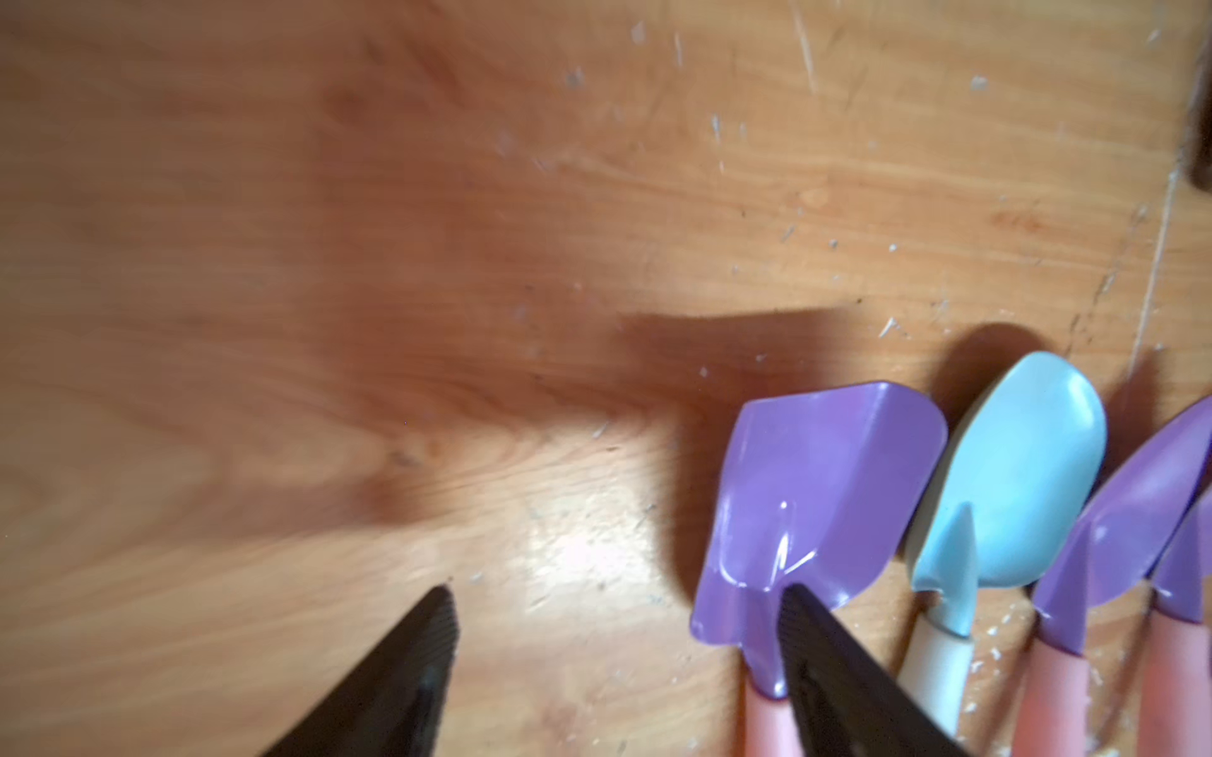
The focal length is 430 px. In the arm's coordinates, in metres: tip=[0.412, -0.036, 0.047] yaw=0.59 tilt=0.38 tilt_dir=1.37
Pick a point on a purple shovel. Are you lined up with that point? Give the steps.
Purple shovel: pixel (831, 458)
Where the gripper would land: (585, 530)
Offset right in the picture ≈ 0.070 m
Offset up in the picture ≈ 0.020 m
Picture right, in the arm's axes = (cos(yaw), sin(yaw)) = (cos(0.59), sin(0.59)) = (0.831, 0.556)
Picture up, in the arm's axes = (-sin(yaw), cos(yaw)) = (-0.556, 0.831)
Move = offset right × picture right + offset up × picture up = 0.070 × (0.831, 0.556) + 0.020 × (-0.556, 0.831) = (0.047, 0.056) m
New position = tip + move = (0.412, -0.036) + (0.047, 0.056) = (0.459, 0.020) m
Distance to move = √(0.047² + 0.056²) = 0.073 m
Lined up (within 0.02 m)? 0.073 ≥ 0.02, so no
